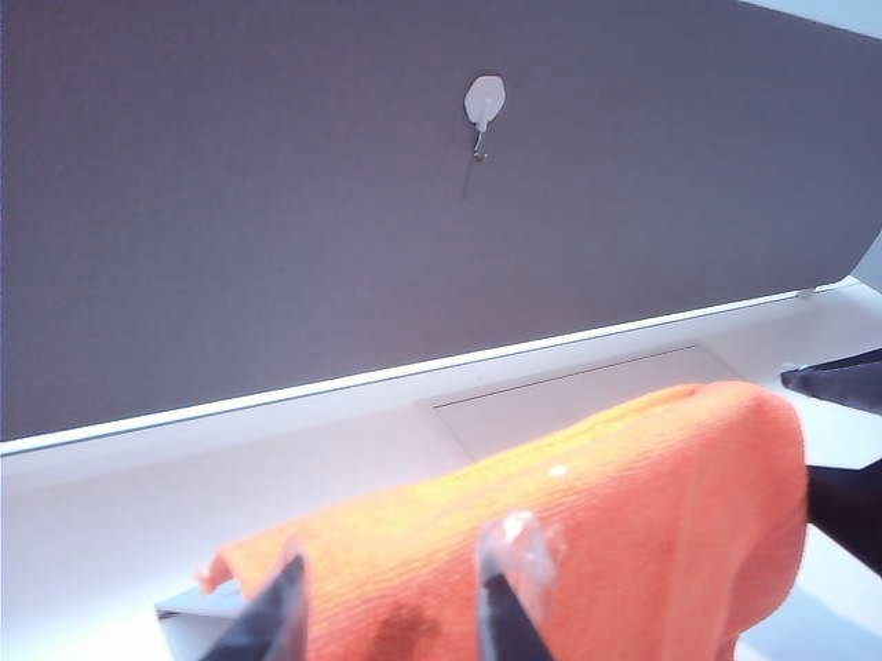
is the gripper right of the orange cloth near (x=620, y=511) No
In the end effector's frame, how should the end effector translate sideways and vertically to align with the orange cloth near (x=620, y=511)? Right 6.2 cm, down 6.9 cm
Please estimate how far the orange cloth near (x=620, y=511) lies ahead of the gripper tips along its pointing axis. 8.4 cm
